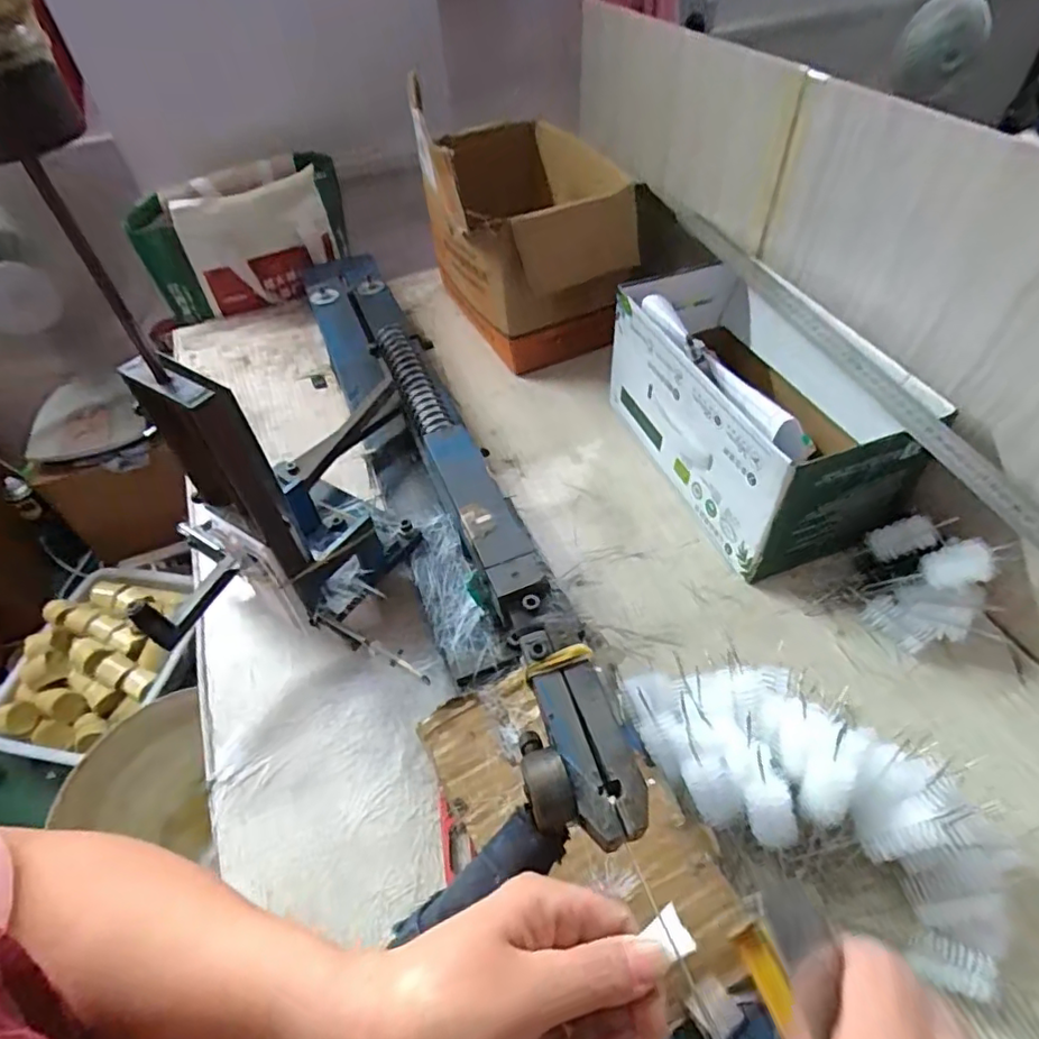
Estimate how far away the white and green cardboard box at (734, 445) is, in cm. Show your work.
Edge pixels: (649, 278), (849, 547)
Physical size ≈ 31.1 cm
Size in the image = √((849 − 649)² + (547 − 278)²) = 335 px
Focal length ≈ 630 px
Depth = focal length × physical size / size in the image = 630 × 31.1 / 335 = 58.5 cm
